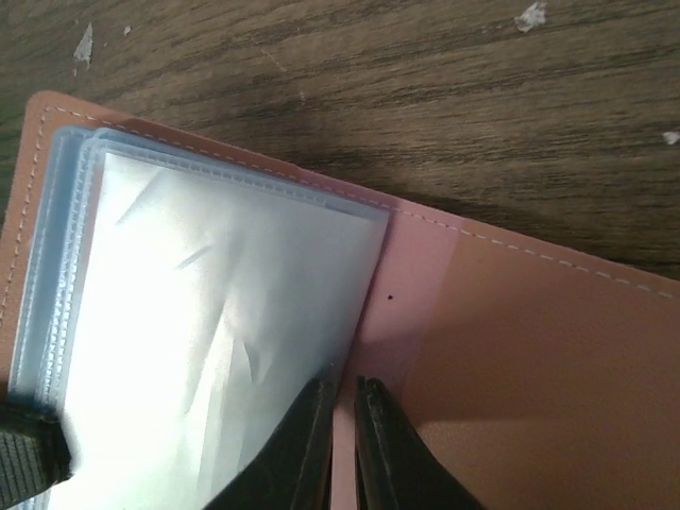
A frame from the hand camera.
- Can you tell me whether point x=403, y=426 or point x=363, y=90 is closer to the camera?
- Point x=403, y=426
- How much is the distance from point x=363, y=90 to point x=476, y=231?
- Approx. 4.4 cm
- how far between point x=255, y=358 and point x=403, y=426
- Approx. 3.7 cm
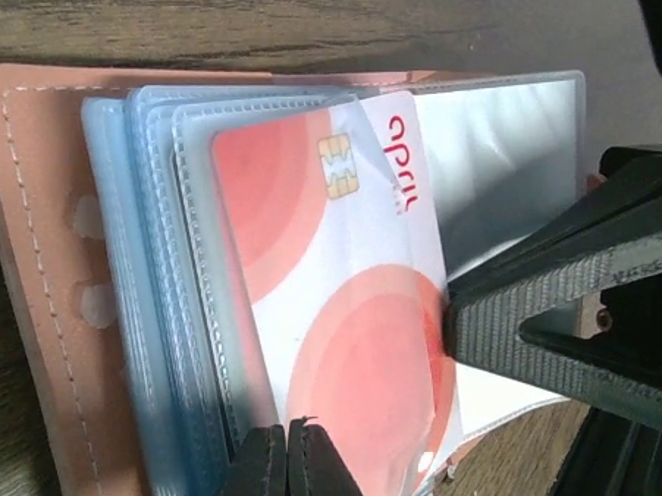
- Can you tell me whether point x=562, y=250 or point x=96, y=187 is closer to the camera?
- Point x=96, y=187
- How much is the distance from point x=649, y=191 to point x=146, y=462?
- Approx. 12.9 cm
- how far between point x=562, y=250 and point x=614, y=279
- Approx. 1.2 cm
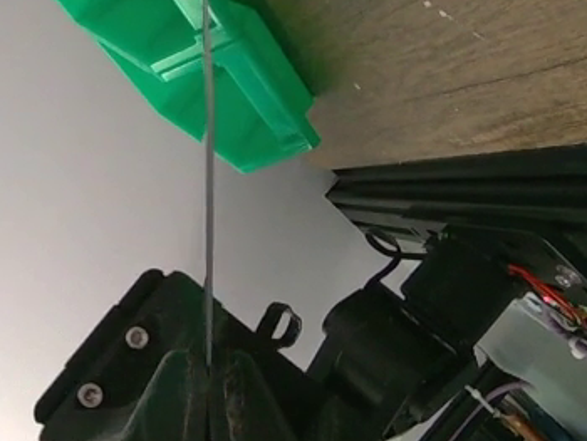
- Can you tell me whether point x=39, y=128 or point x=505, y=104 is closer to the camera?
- Point x=505, y=104
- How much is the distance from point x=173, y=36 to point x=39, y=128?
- Approx. 35.1 cm
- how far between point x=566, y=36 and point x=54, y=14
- Approx. 60.5 cm
